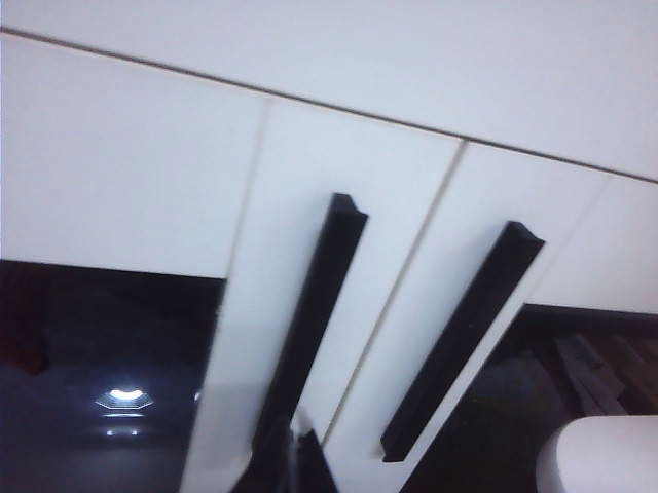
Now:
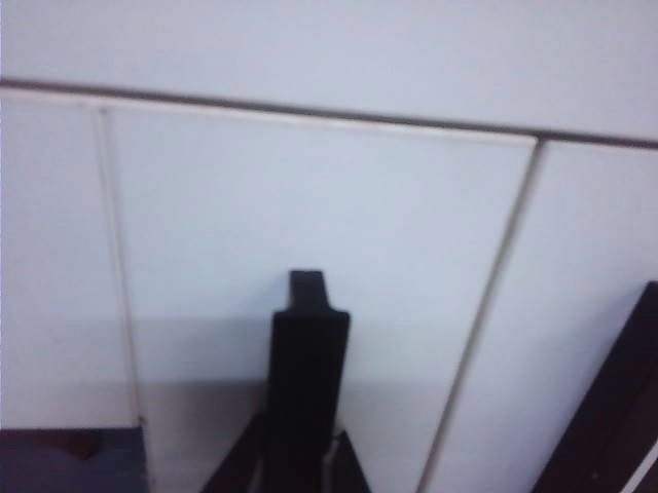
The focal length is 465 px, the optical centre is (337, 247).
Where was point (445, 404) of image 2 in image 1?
[402, 278]
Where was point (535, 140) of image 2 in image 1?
[461, 140]
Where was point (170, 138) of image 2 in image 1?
[306, 122]
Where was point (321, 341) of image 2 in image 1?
[358, 227]
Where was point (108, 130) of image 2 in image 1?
[279, 115]
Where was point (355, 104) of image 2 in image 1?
[389, 116]
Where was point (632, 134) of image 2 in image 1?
[506, 143]
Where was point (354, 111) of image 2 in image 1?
[388, 119]
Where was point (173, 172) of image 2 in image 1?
[303, 138]
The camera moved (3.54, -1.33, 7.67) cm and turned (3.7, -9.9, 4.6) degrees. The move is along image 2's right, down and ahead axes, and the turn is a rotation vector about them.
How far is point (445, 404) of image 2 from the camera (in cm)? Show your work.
Match in image 1: (402, 278)
Lens distortion: small
Without the rotation = (402, 278) rotated by (-3.7, 9.9, -4.6) degrees = (491, 301)
Disparity in y = 301 - 404 = -103 px
Pixels from centre = 301 - 247 = 54 px
Depth = (focal length * move down - pixels from centre * move ahead) / disparity = (465 * (-1.33) - 54 * 7.67) / (-103) = (-618.45 - 414.18) / (-103) = -1032.63 / (-103) = 10.0 cm
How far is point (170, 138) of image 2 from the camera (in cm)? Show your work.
Match in image 1: (306, 122)
Lens distortion: small
Without the rotation = (306, 122) rotated by (-3.7, 9.9, -4.6) degrees = (378, 153)
Disparity in x = 378 - 170 = 208 px
Pixels from centre = 378 - 337 = 41 px
Depth = (focal length * move right - pixels from centre * move ahead) / disparity = (465 * 3.54 - 41 * 7.67) / 208 = (1646.1 - 314.47) / 208 = 1331.63 / 208 = 6.4 cm
